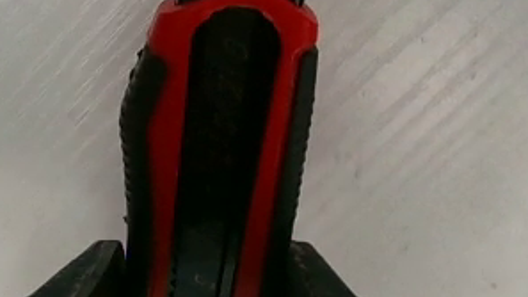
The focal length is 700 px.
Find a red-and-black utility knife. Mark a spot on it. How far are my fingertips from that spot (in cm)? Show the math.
Where the fingertips would meet: at (198, 259), depth ≈ 14.9 cm
Red-and-black utility knife: at (221, 88), depth ≈ 11.3 cm
Forward = object depth - fingertip depth = 11.3 - 14.9 = -3.6 cm
Right of the fingertips ≈ 0.5 cm
Down from the fingertips ≈ -3.2 cm
Distance = sqrt(forward^2 + right^2 + down^2) = sqrt((-3.6)^2 + 0.5^2 + (-3.2)^2) = 4.8 cm
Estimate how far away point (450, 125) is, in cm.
14.4
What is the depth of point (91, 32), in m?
0.133
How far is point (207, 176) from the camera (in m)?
0.120
